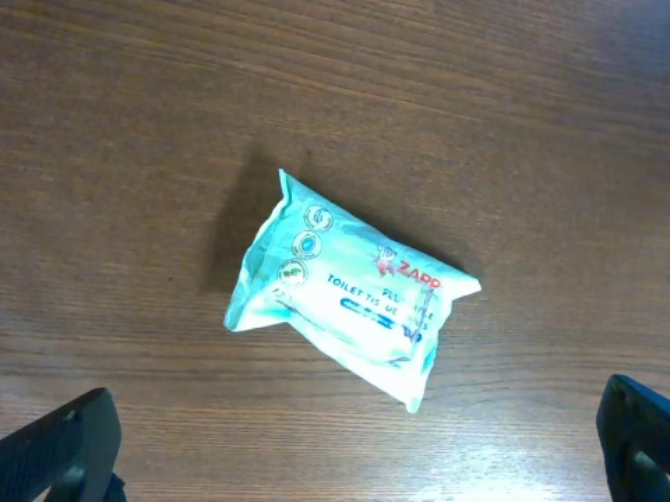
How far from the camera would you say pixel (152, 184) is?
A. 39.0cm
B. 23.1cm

B

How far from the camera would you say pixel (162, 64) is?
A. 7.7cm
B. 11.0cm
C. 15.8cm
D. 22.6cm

D

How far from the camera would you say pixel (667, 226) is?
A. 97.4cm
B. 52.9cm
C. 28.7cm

C

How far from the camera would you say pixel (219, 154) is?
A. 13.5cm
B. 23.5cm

B

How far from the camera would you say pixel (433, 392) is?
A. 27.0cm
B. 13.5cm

A

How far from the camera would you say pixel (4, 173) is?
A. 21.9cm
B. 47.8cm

A

